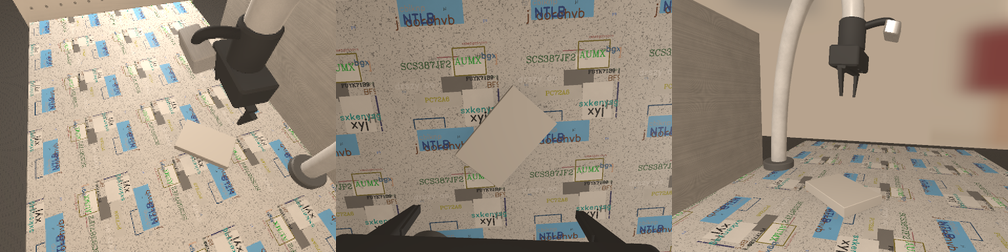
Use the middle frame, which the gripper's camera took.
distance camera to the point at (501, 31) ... 30 centimetres
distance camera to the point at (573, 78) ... 32 centimetres
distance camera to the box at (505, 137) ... 32 centimetres
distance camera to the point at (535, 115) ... 31 centimetres
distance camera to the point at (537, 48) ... 31 centimetres
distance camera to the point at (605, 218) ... 38 centimetres
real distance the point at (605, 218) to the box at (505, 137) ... 26 centimetres
